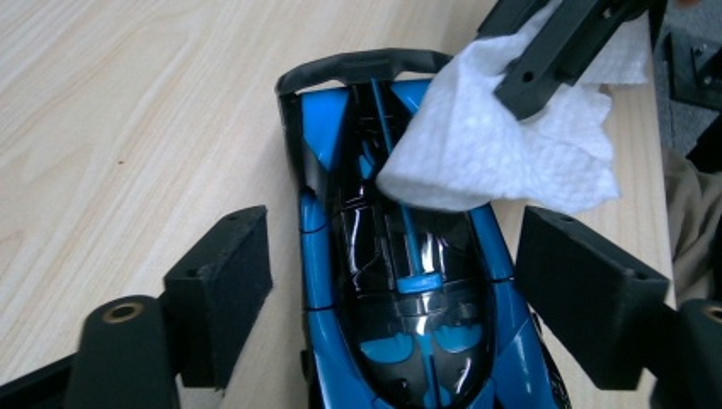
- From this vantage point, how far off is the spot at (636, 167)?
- 15.7 centimeters
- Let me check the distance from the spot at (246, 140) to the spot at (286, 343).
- 8.5 centimeters
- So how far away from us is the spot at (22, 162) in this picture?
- 15.0 centimeters
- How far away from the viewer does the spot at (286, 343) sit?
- 12.1 centimeters
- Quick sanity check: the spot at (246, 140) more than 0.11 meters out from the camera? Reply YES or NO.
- YES
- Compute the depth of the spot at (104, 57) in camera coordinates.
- 17.7 centimeters
